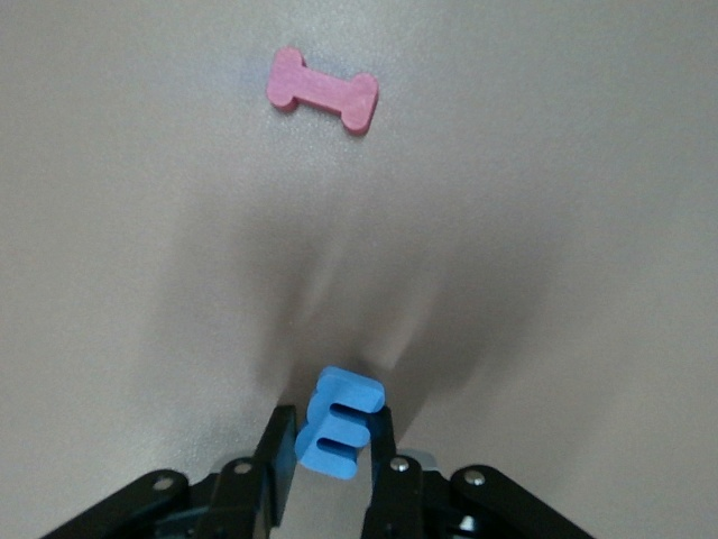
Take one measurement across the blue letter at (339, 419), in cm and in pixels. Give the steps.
Real size ≈ 3.6 cm
Edges: (320, 472), (357, 374)
Size in the image = √((357 - 320)² + (472 - 374)²) = 105 px
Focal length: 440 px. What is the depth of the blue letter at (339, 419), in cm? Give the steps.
Distance = focal length × real size / size in the image = 440 × 3.6 / 105 = 15.1 cm
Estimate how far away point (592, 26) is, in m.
0.132
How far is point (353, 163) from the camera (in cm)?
13.9
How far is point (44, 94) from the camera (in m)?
0.132
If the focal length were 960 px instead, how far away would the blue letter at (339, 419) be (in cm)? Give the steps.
Distance = focal length × real size / size in the image = 960 × 3.6 / 105 = 32.9 cm
